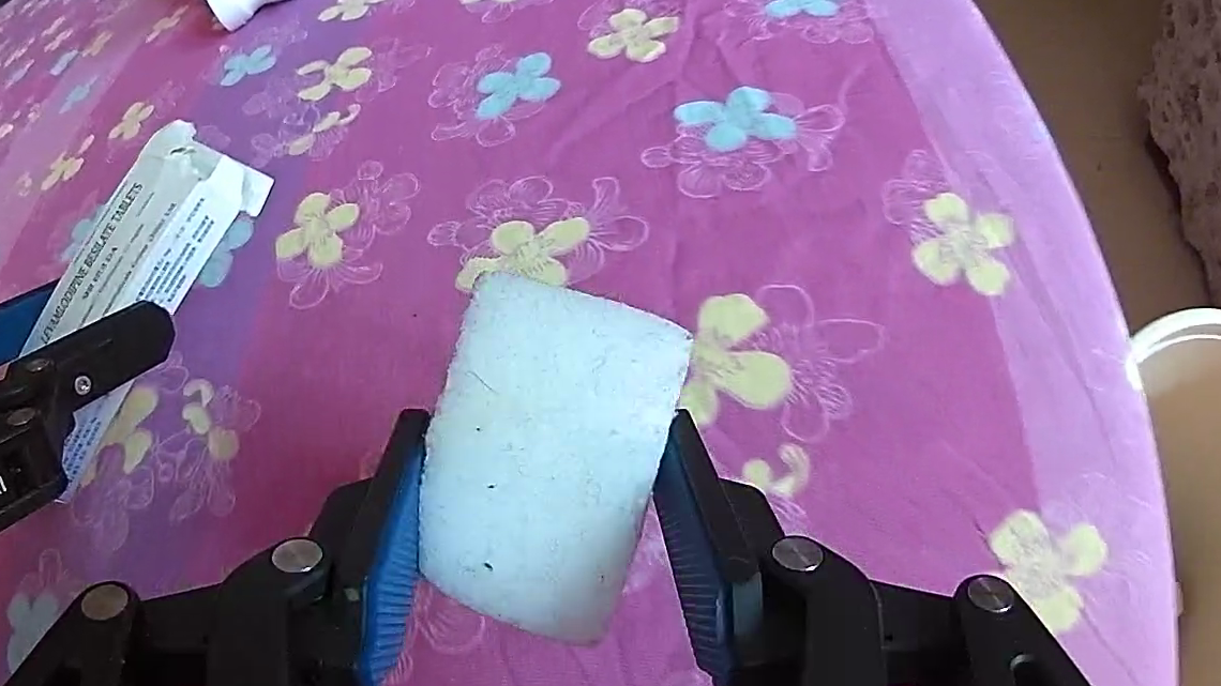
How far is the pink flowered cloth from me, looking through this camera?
Roughly 27.3 cm.
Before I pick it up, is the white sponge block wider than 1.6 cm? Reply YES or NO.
YES.
